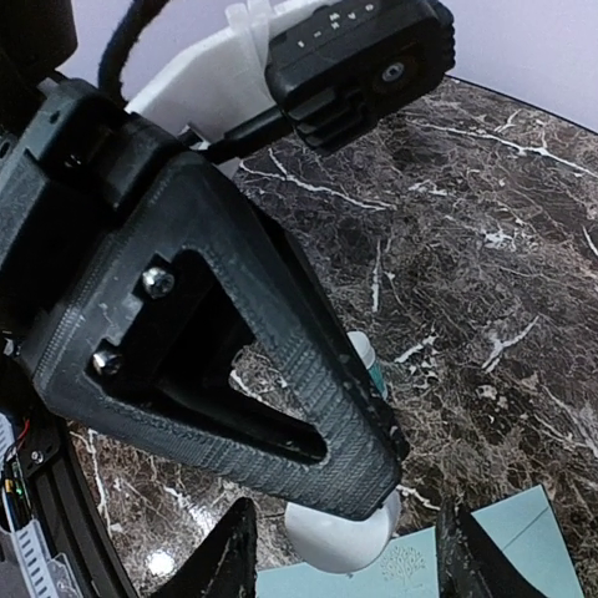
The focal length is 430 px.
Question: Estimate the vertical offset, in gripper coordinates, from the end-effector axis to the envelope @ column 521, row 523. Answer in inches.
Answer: Down by 6.3 in.

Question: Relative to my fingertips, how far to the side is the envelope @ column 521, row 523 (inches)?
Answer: Right by 4.8 in.

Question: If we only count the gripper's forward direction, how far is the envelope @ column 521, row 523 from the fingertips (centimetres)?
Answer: Roughly 9.7 cm.

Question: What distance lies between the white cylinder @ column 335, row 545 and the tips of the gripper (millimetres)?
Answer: Roughly 10 mm.

